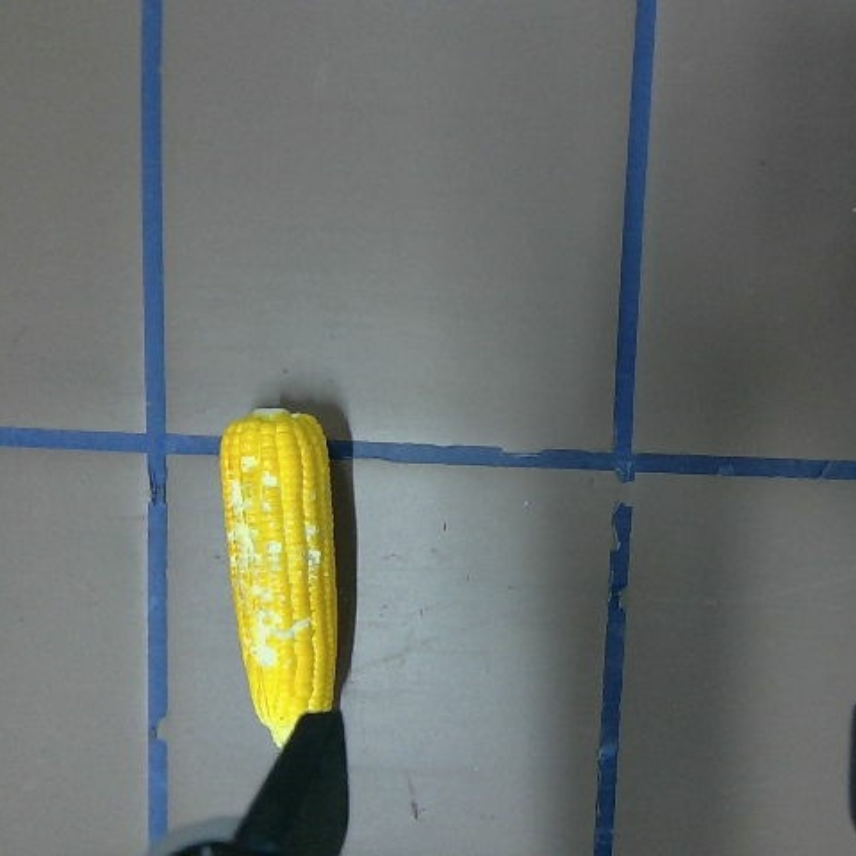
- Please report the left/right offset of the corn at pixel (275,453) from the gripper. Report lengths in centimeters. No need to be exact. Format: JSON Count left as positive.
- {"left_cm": 13}
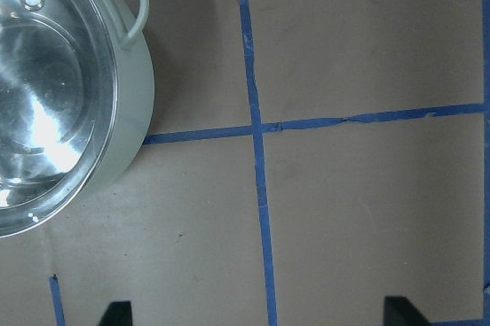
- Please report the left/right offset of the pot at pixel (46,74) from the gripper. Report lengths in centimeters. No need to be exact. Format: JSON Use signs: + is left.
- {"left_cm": 18}
